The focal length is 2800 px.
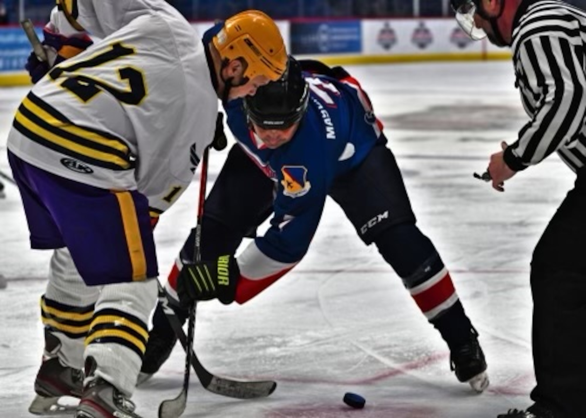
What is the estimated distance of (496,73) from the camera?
3347cm

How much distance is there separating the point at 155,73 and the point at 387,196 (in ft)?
5.07

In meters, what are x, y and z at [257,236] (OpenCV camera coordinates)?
(-0.09, 0.07, 7.14)

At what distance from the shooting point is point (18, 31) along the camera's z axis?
2836cm

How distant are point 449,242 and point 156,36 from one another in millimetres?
5566

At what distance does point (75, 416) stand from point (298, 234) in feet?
3.87

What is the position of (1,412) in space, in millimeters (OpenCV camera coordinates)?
(-696, 486, 6680)

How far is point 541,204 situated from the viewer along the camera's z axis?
43.1 feet

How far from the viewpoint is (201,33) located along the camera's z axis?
3369 cm

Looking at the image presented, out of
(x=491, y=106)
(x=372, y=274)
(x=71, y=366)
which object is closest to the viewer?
(x=71, y=366)

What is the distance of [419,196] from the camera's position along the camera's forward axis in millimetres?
13711

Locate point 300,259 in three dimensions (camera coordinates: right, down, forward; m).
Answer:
(0.02, 0.13, 6.98)

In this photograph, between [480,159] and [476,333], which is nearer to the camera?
[476,333]

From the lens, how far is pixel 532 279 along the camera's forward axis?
6.19 meters

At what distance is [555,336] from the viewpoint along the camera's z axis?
6.08 m

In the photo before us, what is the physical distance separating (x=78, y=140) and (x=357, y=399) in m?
1.44

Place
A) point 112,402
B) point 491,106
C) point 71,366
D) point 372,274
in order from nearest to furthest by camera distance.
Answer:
point 112,402 < point 71,366 < point 372,274 < point 491,106

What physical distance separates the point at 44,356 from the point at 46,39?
80cm

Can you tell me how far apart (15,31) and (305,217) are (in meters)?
21.9

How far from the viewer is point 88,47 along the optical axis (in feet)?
20.4

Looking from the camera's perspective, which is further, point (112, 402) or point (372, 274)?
point (372, 274)

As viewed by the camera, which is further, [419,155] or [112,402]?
[419,155]

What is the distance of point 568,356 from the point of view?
6055mm
